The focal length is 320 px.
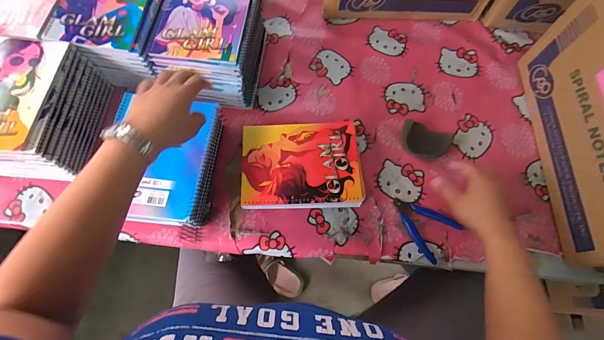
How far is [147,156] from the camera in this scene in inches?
14.89

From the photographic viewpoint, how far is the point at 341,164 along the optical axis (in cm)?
55.3

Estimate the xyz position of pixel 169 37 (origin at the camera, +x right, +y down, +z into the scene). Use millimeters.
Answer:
(-224, -225, 540)

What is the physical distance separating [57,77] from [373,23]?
0.60 metres

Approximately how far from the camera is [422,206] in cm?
56.2

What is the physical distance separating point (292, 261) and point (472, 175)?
82.1 cm

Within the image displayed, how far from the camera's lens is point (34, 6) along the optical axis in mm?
556

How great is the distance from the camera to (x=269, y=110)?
62.5cm

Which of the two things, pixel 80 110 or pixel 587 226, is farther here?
pixel 80 110

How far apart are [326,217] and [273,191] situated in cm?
10.2

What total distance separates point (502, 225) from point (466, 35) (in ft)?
1.49

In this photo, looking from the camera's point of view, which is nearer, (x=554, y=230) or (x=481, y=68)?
(x=554, y=230)

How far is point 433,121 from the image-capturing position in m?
0.62

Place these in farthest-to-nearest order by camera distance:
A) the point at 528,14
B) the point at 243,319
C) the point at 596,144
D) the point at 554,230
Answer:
1. the point at 528,14
2. the point at 554,230
3. the point at 596,144
4. the point at 243,319

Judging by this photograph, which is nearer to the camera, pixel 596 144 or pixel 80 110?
pixel 596 144

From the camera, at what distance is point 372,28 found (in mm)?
693

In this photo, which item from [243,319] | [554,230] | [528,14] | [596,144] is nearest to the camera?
[243,319]

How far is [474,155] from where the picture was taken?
0.59m

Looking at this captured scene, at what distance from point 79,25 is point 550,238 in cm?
87.5

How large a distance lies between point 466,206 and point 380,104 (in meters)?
0.26

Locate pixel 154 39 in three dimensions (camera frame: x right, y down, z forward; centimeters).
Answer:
(-25.0, -22.0, 54.1)

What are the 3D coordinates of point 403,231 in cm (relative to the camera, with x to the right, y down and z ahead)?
(17.2, 10.4, 54.8)

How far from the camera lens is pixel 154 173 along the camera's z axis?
19.85 inches
